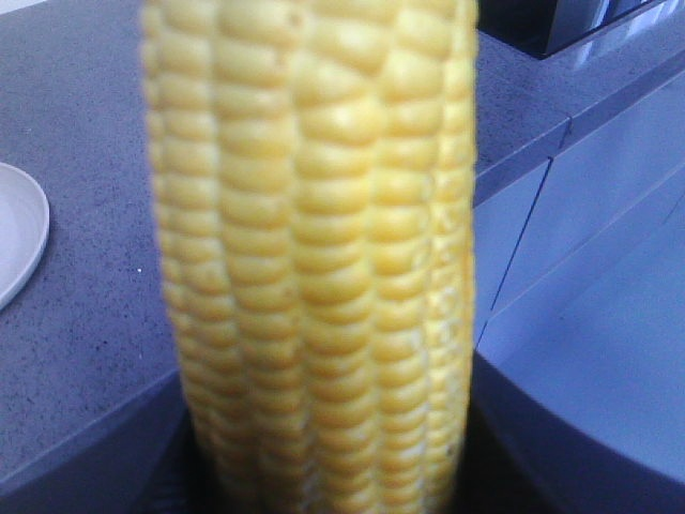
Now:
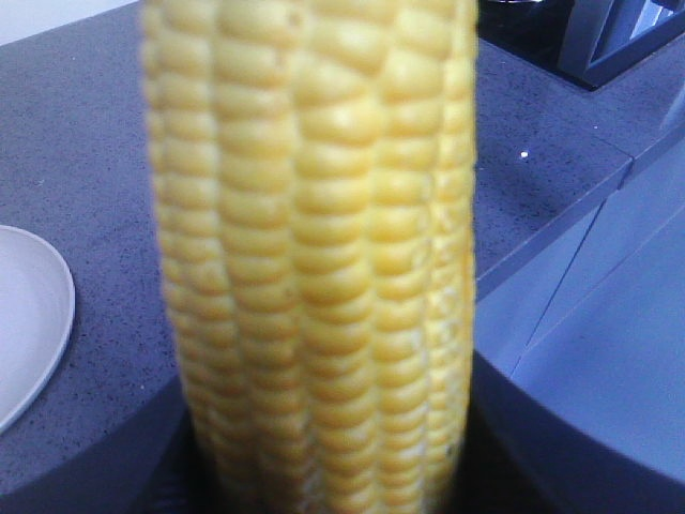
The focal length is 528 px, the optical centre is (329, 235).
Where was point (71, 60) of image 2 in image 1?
[62, 27]
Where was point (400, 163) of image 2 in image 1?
moved
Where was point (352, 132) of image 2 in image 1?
moved
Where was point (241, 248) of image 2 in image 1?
moved
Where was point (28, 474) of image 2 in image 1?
out of view
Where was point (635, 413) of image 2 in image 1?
[608, 387]
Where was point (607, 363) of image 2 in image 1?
[583, 340]
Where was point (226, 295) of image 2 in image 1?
moved
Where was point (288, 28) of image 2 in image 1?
moved
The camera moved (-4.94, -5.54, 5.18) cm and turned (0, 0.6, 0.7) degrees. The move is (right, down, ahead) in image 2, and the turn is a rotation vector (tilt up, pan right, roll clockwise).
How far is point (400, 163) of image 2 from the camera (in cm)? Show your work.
Match in image 1: it moved, so can't triangulate
Depth by eye ≈ 6.3 cm
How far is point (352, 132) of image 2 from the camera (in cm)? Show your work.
Match in image 1: it moved, so can't triangulate
Depth by eye ≈ 6.0 cm
